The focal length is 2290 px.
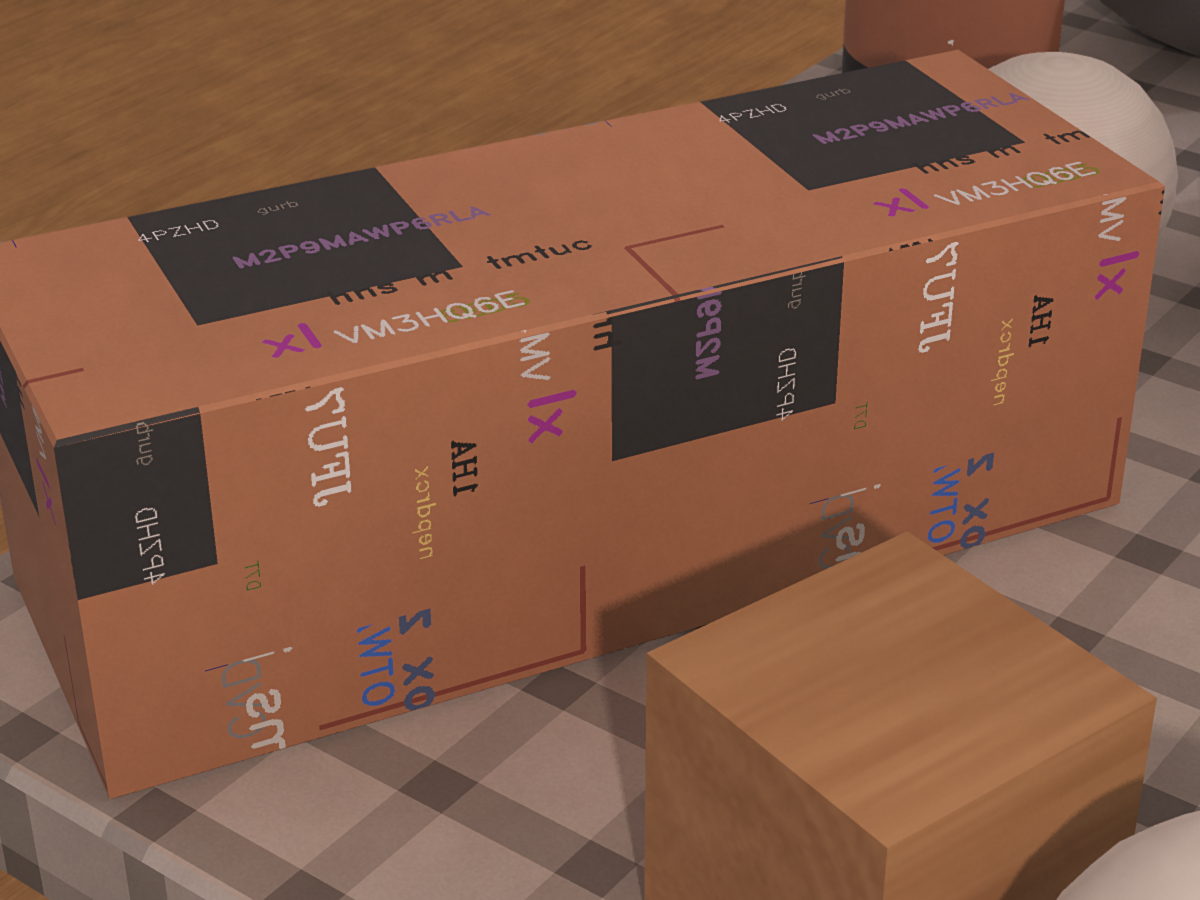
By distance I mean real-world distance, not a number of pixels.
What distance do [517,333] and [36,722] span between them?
0.370 feet

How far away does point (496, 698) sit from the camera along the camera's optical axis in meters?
0.409

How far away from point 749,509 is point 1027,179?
80 mm

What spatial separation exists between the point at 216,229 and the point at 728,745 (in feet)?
0.471

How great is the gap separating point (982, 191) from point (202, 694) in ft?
0.544

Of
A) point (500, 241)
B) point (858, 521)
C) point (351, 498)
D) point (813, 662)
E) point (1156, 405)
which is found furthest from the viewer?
point (1156, 405)

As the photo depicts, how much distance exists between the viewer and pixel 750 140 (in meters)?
0.437

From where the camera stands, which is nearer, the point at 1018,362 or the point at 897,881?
the point at 897,881

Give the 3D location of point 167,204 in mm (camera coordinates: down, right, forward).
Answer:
(-266, -468, 2479)

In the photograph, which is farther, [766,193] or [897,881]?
[766,193]

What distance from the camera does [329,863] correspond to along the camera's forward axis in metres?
0.374

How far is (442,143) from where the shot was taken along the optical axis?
2.605 metres

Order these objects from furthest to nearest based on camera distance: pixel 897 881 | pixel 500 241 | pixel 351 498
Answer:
pixel 500 241 > pixel 351 498 > pixel 897 881

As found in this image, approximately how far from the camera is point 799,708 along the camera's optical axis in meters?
0.325

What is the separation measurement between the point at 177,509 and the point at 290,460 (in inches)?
0.77

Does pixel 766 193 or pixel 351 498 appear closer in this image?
pixel 351 498

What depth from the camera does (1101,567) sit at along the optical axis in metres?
0.442

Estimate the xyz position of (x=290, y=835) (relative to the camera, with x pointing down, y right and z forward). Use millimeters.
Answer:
(64, -51, 380)

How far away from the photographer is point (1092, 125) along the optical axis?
19.44 inches

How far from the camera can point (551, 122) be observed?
2652 millimetres

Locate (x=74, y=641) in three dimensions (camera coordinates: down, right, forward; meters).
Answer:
(0.032, -0.087, 0.379)

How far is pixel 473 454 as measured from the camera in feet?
1.257

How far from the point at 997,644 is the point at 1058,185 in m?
0.116
